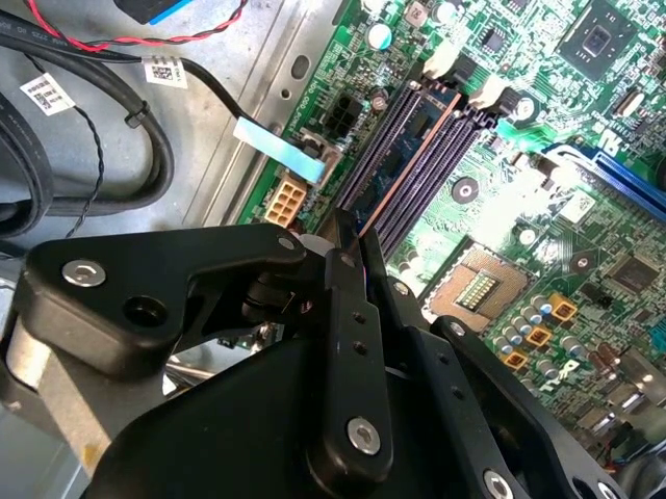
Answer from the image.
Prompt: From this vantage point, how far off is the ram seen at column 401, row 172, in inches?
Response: 6.5

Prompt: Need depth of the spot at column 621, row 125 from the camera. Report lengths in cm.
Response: 17.1

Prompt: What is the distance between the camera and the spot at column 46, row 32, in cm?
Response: 12.9

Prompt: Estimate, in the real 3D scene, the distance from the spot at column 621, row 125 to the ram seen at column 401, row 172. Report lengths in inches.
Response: 3.8

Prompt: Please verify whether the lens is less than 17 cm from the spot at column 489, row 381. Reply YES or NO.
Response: YES

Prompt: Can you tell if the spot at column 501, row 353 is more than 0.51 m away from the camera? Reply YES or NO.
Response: NO

